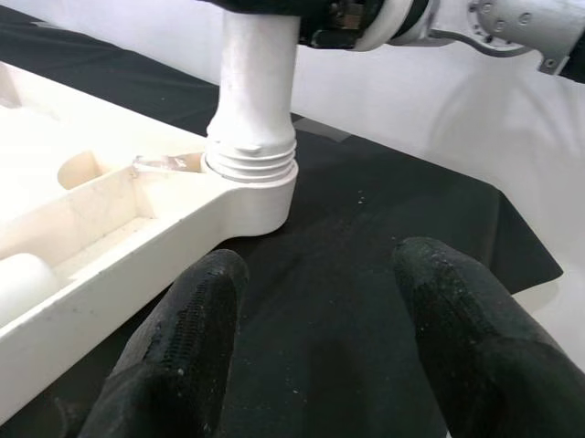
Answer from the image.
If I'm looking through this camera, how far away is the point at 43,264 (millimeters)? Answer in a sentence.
The distance from the camera to the point at 43,264 is 157mm.
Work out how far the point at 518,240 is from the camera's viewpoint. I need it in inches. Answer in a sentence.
Seen from the camera, the point at 518,240 lies at a depth of 13.4in.
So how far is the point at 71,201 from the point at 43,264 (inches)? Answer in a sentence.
The distance of the point at 71,201 from the point at 43,264 is about 1.9in.
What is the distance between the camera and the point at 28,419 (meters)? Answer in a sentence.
The estimated depth of the point at 28,419 from the camera is 0.142m.
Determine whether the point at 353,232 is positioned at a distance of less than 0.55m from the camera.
yes
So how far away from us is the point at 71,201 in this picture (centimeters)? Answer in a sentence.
The camera is separated from the point at 71,201 by 19.4cm.
